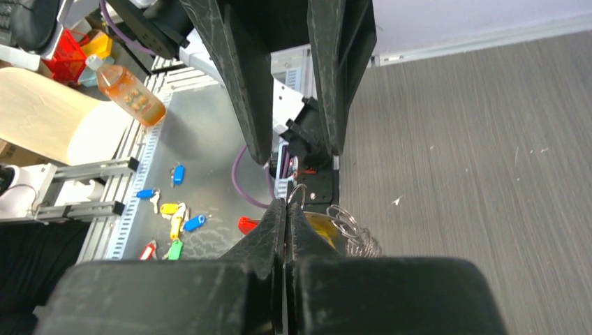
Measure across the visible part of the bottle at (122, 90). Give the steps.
Real span ≈ 7.6 cm
Edge pixels: (114, 101), (135, 76)
Apparent span = √((135 − 114)² + (101 − 76)²) = 33 px
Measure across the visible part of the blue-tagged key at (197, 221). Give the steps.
Real span ≈ 4.8 cm
Edge pixels: (184, 228), (205, 218)
Apparent span = √((205 − 184)² + (228 − 218)²) = 23 px
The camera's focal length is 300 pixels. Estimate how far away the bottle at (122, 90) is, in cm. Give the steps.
Depth = focal length × real span / apparent span = 300 × 7.6 / 33 = 69.1 cm
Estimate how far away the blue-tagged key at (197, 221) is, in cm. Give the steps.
Depth = focal length × real span / apparent span = 300 × 4.8 / 23 = 62.6 cm
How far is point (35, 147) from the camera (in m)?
1.39
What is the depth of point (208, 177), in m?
0.67
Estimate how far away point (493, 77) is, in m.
0.57
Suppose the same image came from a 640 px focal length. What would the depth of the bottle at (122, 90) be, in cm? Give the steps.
Depth = focal length × real span / apparent span = 640 × 7.6 / 33 = 147.4 cm
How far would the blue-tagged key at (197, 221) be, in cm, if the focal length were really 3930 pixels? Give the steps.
Depth = focal length × real span / apparent span = 3930 × 4.8 / 23 = 820.2 cm
